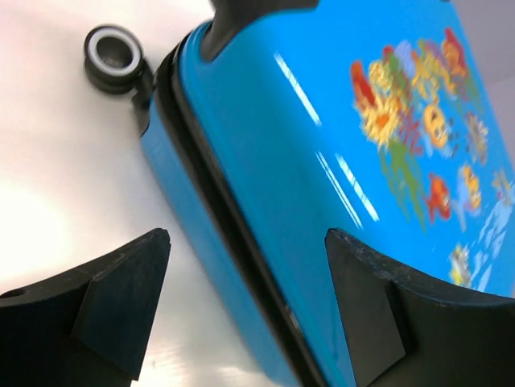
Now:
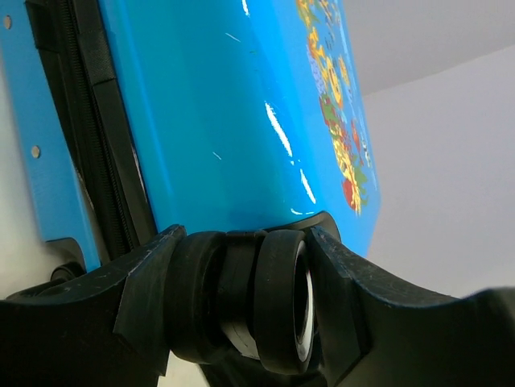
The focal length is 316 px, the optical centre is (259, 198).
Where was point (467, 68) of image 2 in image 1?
out of view
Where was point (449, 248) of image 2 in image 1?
out of view
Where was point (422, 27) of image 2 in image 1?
out of view
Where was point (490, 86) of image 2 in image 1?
out of view
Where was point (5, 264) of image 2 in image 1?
hidden
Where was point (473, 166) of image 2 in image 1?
out of view
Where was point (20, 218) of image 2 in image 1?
hidden
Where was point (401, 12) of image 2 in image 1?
out of view
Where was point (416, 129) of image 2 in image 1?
out of view
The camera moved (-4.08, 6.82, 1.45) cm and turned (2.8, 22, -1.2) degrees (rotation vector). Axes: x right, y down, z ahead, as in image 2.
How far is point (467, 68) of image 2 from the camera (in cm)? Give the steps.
Same point in image 1: out of view, so can't triangulate
Estimated depth ~ 76.9 cm
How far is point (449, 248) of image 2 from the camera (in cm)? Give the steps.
Same point in image 1: out of view, so can't triangulate
Estimated depth ~ 72.5 cm
